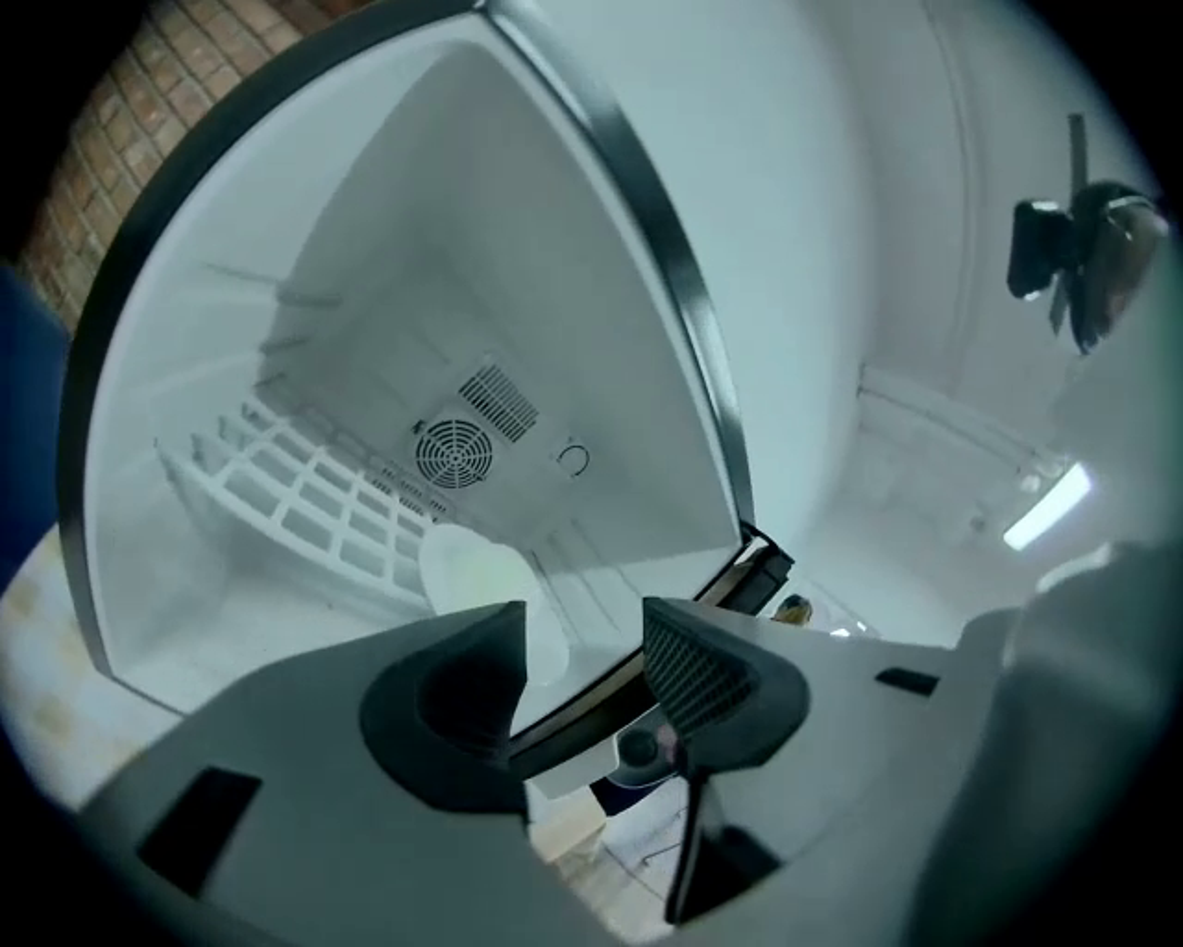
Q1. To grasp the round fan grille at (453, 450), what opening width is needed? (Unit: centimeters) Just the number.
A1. 8.0

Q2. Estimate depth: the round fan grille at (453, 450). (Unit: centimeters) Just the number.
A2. 27.5

